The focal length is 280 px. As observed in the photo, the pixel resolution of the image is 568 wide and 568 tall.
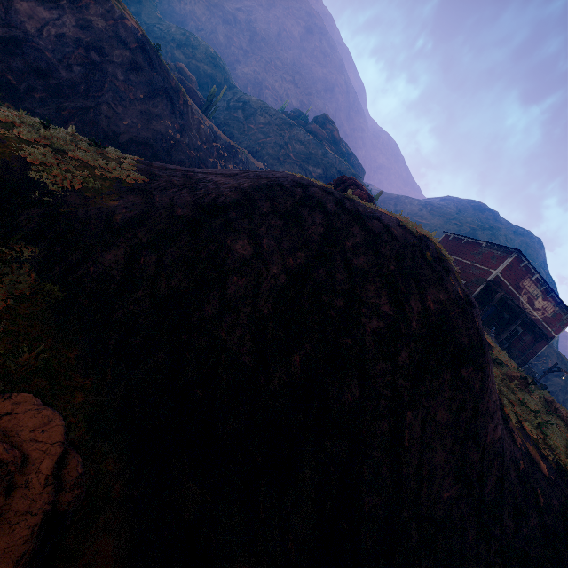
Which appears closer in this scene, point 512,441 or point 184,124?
point 512,441

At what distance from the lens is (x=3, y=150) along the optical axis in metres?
8.26

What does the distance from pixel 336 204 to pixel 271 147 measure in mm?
41128

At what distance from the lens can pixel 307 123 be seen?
188 feet

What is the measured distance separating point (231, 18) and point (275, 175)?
88.0 metres

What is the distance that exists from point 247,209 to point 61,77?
728 inches

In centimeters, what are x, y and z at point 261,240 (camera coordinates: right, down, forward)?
(-79, -153, 988)

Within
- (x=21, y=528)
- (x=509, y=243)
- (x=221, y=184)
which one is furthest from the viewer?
(x=509, y=243)

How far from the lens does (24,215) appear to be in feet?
25.4

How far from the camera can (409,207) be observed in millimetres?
67062

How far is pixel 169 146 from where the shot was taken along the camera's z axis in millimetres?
24406

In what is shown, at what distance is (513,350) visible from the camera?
81.5ft

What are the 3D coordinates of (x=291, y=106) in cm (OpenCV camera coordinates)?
(197, -4613, 7400)

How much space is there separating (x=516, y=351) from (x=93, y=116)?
3831 centimetres

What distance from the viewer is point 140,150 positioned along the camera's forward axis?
22.1 meters

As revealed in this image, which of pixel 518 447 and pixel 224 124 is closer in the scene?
pixel 518 447

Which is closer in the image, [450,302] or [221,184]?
[450,302]

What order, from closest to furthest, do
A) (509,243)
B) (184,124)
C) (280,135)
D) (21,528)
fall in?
(21,528) < (184,124) < (280,135) < (509,243)

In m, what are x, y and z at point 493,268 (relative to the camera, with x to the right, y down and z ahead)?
(16.42, -1.22, 22.31)

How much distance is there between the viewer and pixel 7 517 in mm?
2635

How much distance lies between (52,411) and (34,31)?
25907mm

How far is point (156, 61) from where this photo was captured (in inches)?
1013

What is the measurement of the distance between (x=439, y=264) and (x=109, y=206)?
11.4 metres
